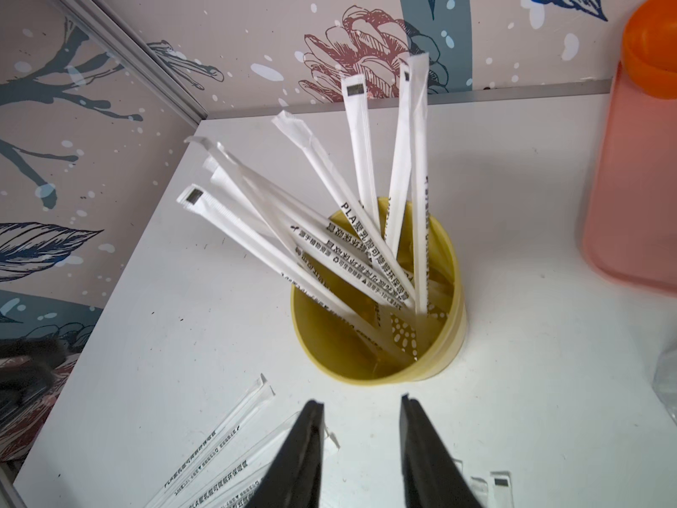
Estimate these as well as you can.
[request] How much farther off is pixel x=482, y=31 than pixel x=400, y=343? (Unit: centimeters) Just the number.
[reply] 11.4
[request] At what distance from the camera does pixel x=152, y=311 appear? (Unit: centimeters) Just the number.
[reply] 51.7
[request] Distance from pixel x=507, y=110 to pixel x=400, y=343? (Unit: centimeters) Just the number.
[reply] 31.6
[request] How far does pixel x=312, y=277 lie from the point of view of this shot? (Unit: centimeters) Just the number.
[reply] 20.6
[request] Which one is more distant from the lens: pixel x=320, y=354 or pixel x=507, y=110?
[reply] pixel x=507, y=110
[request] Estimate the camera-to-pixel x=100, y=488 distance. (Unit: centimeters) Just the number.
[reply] 43.1
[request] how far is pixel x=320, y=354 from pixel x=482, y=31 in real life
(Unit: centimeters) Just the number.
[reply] 41.8
